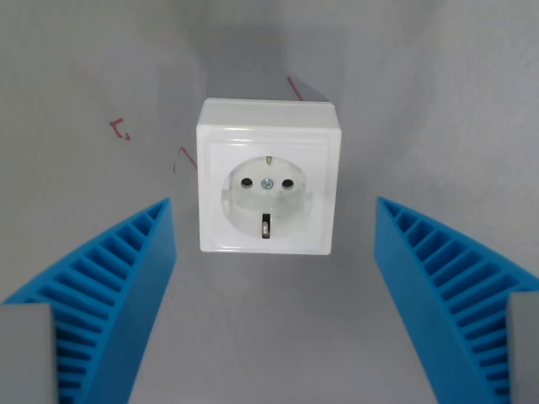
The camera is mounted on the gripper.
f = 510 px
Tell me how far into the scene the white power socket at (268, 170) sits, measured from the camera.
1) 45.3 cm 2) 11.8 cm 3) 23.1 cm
3)
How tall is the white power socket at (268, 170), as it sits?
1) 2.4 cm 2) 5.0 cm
2)
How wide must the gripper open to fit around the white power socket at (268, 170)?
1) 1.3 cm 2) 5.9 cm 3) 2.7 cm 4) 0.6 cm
2)
